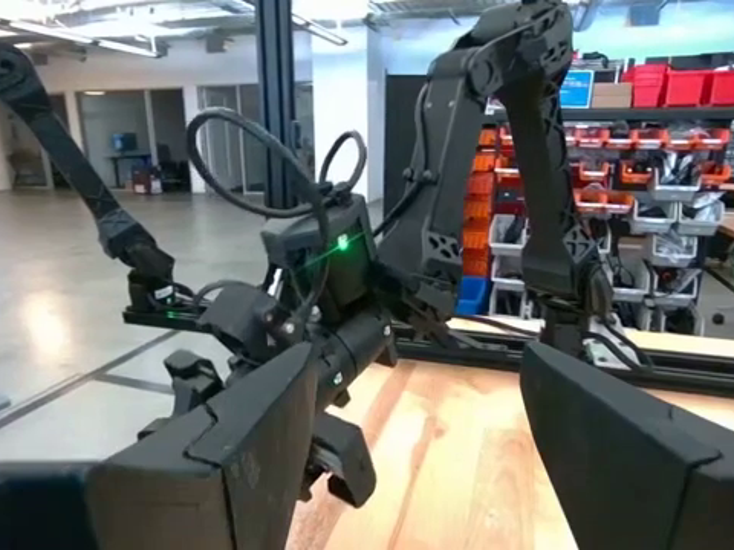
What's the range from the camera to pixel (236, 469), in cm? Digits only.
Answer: 6.2
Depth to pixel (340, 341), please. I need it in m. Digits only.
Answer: 0.343
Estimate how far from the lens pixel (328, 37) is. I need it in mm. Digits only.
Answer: 4982
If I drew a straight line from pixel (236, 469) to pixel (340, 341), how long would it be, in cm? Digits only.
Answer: 28.2
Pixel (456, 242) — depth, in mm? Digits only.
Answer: 402
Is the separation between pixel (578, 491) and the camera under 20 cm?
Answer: Yes
